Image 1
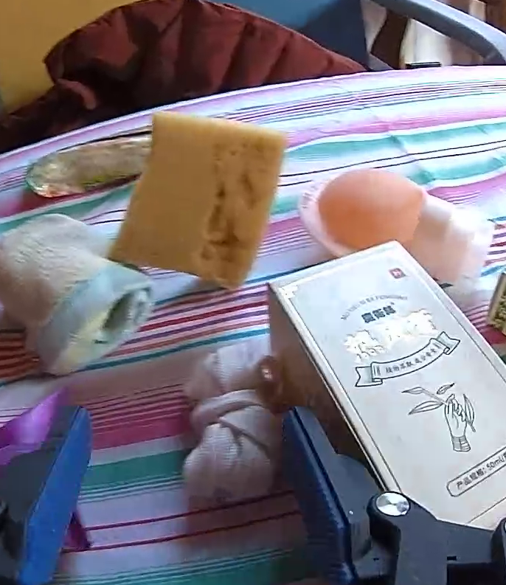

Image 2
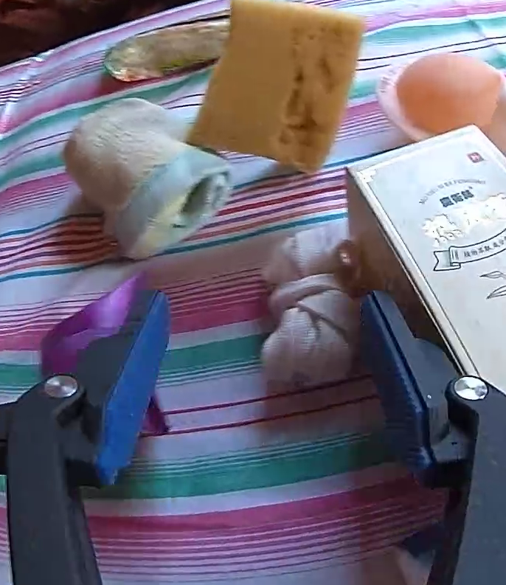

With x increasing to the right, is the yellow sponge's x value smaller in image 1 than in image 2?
Yes.
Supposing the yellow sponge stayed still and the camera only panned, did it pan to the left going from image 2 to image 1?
No.
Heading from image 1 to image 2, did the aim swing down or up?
Down.
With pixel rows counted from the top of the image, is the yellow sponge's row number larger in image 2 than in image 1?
No.
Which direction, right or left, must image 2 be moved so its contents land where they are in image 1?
Left.
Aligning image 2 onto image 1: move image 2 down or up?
Down.
